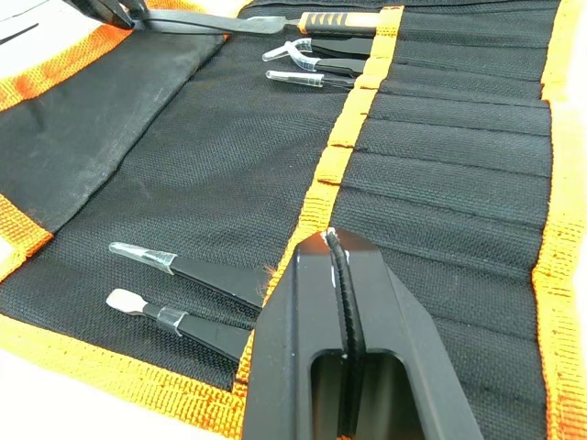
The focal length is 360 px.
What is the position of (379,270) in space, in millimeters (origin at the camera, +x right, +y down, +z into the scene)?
(17, 10, 72)

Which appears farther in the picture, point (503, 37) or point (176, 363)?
point (503, 37)

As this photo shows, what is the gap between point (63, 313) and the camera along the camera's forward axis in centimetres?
11.1

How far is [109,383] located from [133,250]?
4.0cm

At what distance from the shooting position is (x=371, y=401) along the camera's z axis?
0.198ft

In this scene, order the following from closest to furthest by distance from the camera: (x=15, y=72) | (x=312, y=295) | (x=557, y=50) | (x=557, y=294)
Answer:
(x=312, y=295), (x=557, y=294), (x=557, y=50), (x=15, y=72)

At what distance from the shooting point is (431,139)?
0.126 m

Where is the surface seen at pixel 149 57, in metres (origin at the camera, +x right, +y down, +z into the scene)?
(-0.079, -0.089, 0.198)

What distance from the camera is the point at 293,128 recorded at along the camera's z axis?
14.4 cm

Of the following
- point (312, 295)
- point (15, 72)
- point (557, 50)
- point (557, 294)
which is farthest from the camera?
point (15, 72)

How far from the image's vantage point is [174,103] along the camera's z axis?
177 mm

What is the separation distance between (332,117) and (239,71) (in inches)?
2.59

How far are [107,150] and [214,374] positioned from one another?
0.112m

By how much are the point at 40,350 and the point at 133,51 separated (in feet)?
0.551

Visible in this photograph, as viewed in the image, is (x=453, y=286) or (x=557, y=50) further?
(x=557, y=50)

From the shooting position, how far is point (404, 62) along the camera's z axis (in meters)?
0.158

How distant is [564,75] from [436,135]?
5.7cm

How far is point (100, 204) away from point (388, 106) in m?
0.119

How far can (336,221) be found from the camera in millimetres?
110

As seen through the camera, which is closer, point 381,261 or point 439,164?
point 381,261

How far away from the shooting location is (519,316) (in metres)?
0.090

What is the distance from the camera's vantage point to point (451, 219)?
103 mm

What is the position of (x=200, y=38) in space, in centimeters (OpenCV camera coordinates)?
(-5.2, -10.1, 20.1)
